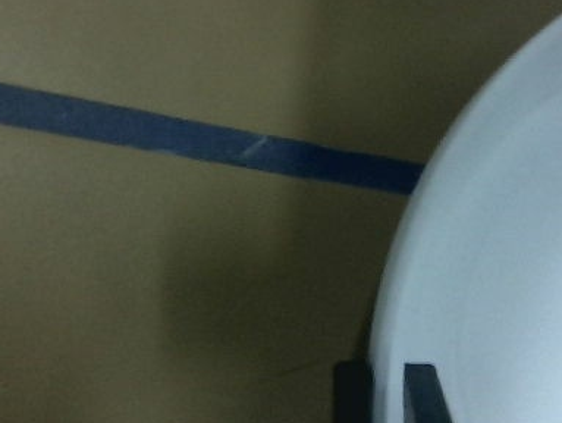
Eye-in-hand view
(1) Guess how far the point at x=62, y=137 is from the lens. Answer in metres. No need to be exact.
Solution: Approximately 0.18 m
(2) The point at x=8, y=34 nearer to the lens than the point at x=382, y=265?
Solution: Yes
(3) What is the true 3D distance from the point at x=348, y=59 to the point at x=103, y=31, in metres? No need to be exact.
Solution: Approximately 0.07 m
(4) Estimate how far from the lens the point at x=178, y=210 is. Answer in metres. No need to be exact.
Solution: Approximately 0.19 m
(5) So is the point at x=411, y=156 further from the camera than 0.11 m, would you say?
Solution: Yes
